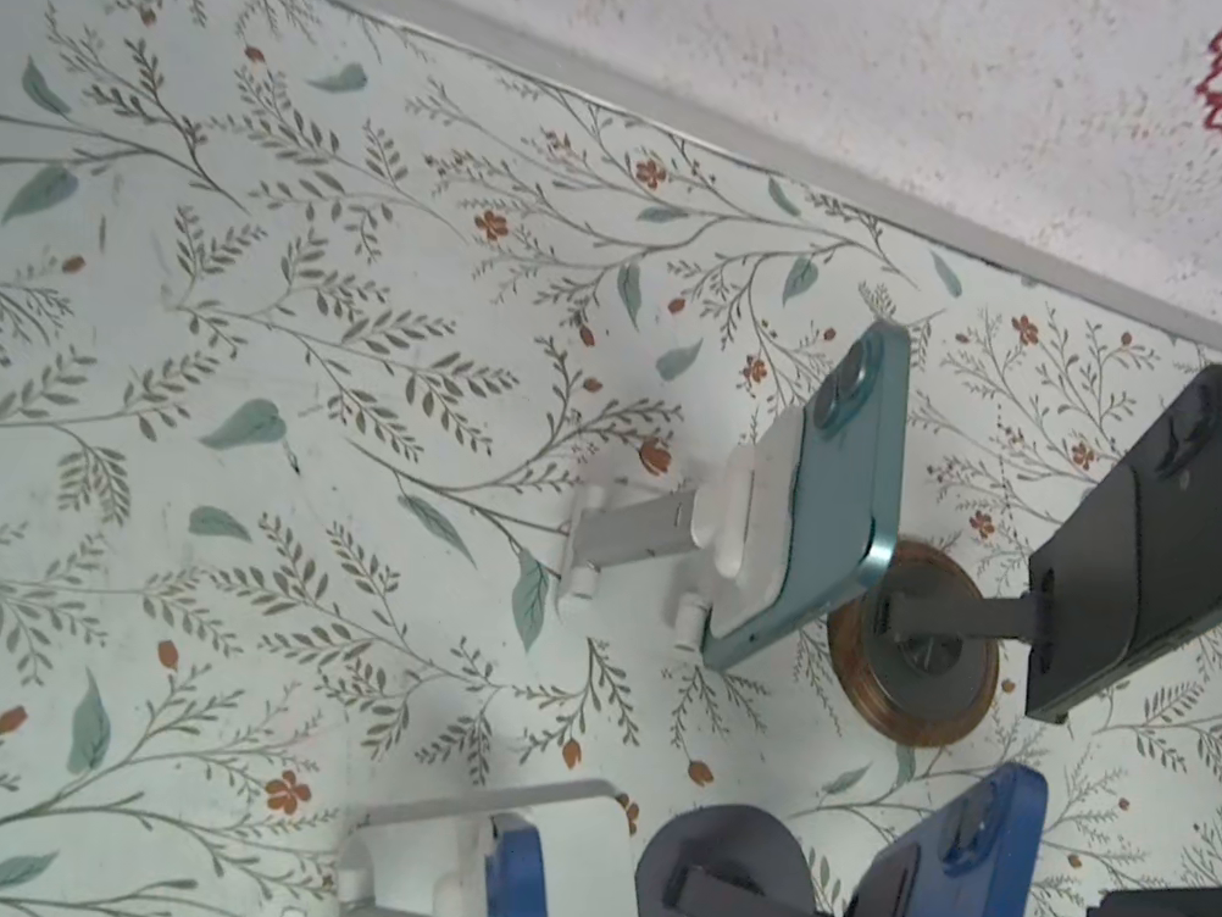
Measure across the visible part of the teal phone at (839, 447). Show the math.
Real size ≈ 8.7 cm
Edges: (786, 634), (876, 321)
Apparent size = √((876 − 786)² + (634 − 321)²) = 326 px
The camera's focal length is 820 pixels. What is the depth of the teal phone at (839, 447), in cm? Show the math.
Depth = focal length × real size ÷ apparent size = 820 × 8.7 ÷ 326 = 21.9 cm
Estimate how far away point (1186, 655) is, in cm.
45.4
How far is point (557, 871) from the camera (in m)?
0.311
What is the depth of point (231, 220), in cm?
34.5
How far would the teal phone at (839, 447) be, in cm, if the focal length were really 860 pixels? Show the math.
Depth = focal length × real size ÷ apparent size = 860 × 8.7 ÷ 326 = 23.0 cm
